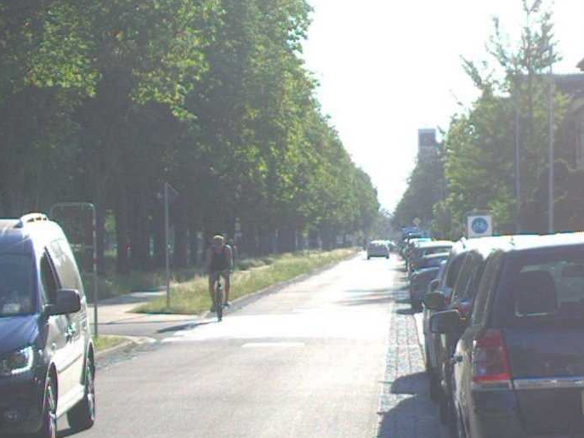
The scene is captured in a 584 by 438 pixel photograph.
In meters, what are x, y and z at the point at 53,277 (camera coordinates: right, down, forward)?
(-2.01, 0.49, 24.58)

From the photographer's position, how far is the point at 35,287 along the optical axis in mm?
24341

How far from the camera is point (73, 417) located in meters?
22.5

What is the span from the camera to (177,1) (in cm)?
4550

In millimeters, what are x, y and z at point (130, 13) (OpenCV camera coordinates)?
(-2517, -3180, 45683)

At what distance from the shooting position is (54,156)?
7871cm

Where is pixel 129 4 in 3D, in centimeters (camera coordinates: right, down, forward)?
(-253, -332, 4567)

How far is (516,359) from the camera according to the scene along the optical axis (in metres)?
16.5

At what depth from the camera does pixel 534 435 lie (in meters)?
16.3

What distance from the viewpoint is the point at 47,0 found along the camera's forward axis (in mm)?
45509

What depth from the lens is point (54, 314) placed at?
2258 cm

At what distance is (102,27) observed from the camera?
4560cm
